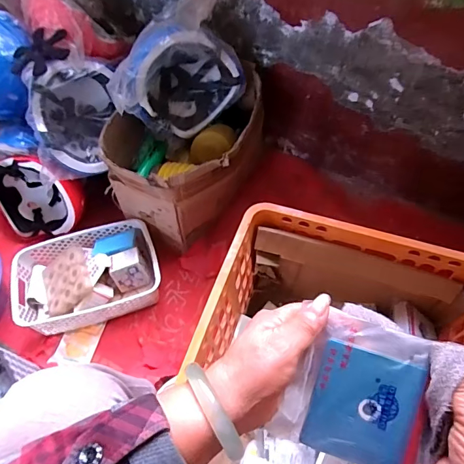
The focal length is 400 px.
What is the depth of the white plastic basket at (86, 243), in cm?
86.2
